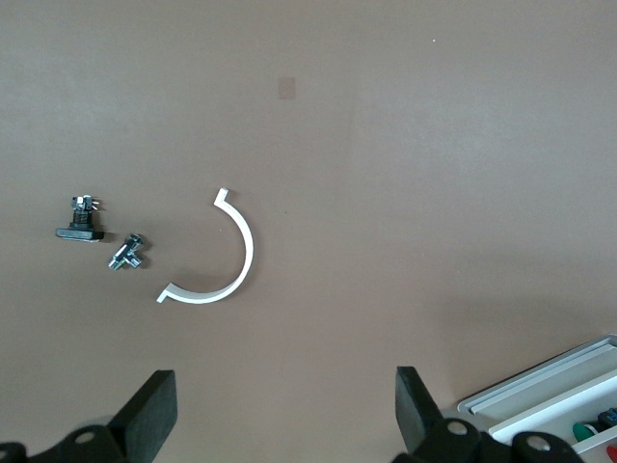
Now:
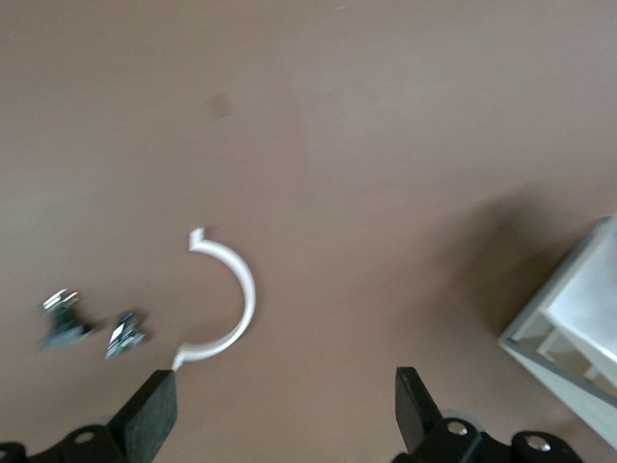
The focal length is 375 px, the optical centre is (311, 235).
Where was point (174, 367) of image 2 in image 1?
[157, 300]
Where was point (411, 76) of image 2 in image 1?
[473, 127]
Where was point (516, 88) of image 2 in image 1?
[573, 177]
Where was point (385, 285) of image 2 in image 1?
[370, 308]
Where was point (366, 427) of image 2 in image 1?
[302, 427]
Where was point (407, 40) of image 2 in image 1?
[484, 92]
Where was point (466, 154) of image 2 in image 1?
[497, 220]
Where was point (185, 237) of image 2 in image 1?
[212, 191]
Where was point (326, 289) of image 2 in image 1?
[316, 289]
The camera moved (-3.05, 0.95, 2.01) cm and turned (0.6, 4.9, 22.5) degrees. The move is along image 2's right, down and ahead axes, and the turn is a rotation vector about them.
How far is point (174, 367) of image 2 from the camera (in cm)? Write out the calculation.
In image 1: (157, 300)
Lens distortion: small
With the camera's turn undone = (157, 300) rotated by (-0.6, -4.9, -22.5) degrees = (158, 369)
Shift in x = 158 - 174 = -16 px
Pixels from centre = 158 - 311 = -153 px
Depth = (focal length * move right - pixels from centre * move ahead) / shift = (375 * (-3.05) - (-153) * 2.01) / (-16) = (-1143.75 - (-307.53)) / (-16) = -836.22 / (-16) = 52.3 cm
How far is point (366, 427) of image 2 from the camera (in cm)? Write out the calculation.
In image 1: (302, 427)
Lens distortion: small
With the camera's turn undone = (302, 427) rotated by (-0.6, -4.9, -22.5) degrees = (346, 426)
Shift in x = 346 - 366 = -20 px
Pixels from centre = 346 - 311 = 35 px
Depth = (focal length * move right - pixels from centre * move ahead) / shift = (375 * (-3.05) - 35 * 2.01) / (-20) = (-1143.75 - 70.35) / (-20) = -1214.1 / (-20) = 60.7 cm
